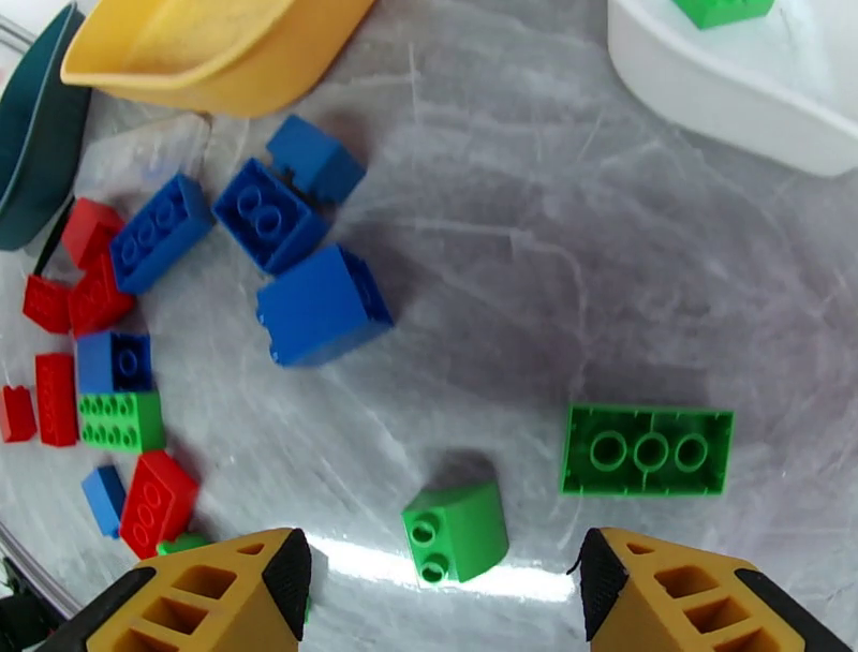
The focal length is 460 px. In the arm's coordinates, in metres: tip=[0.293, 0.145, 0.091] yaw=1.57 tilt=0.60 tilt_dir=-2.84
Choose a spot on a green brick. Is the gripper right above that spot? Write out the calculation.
Green brick: at (623, 449)
Spot straight below the gripper: (490, 474)
Gap right in the image ≈ 0.049 m
Gap up in the image ≈ 0.013 m
Image right, in the arm's axes = (cos(yaw), sin(yaw)) = (cos(1.57), sin(1.57)) = (0.001, 1.000)
Image up, in the arm's axes = (-sin(yaw), cos(yaw)) = (-1.000, 0.001)
Move = gap right * image right + gap up * image up = 0.049 * (0.001, 1.000) + 0.013 * (-1.000, 0.001) = (-0.013, 0.049) m
Target = tip + move = (0.293, 0.145) + (-0.013, 0.049) = (0.280, 0.194) m
Length of the move = sqrt((-0.013)^2 + 0.049^2) = 0.051 m
Lined up (within 0.02 m)? 0.051 >= 0.02, so no
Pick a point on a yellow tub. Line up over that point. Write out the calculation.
Yellow tub: at (236, 57)
Spot straight below the gripper: (490, 474)
Gap right in the image ≈ -0.086 m
Gap up in the image ≈ 0.160 m
Image right, in the arm's axes = (cos(yaw), sin(yaw)) = (cos(1.57), sin(1.57)) = (0.001, 1.000)
Image up, in the arm's axes = (-sin(yaw), cos(yaw)) = (-1.000, 0.001)
Move = gap right * image right + gap up * image up = -0.086 * (0.001, 1.000) + 0.160 * (-1.000, 0.001) = (-0.160, -0.086) m
Target = tip + move = (0.293, 0.145) + (-0.160, -0.086) = (0.133, 0.059) m
Length of the move = sqrt((-0.160)^2 + (-0.086)^2) = 0.182 m
Lined up to begin with (within 0.02 m)? 0.182 >= 0.02, so no
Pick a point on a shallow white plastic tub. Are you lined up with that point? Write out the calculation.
Shallow white plastic tub: at (767, 85)
Spot straight below the gripper: (490, 474)
Gap right in the image ≈ 0.103 m
Gap up in the image ≈ 0.127 m
Image right, in the arm's axes = (cos(yaw), sin(yaw)) = (cos(1.57), sin(1.57)) = (0.001, 1.000)
Image up, in the arm's axes = (-sin(yaw), cos(yaw)) = (-1.000, 0.001)
Move = gap right * image right + gap up * image up = 0.103 * (0.001, 1.000) + 0.127 * (-1.000, 0.001) = (-0.127, 0.103) m
Target = tip + move = (0.293, 0.145) + (-0.127, 0.103) = (0.166, 0.248) m
Length of the move = sqrt((-0.127)^2 + 0.103^2) = 0.164 m
Lined up (within 0.02 m)? 0.164 >= 0.02, so no
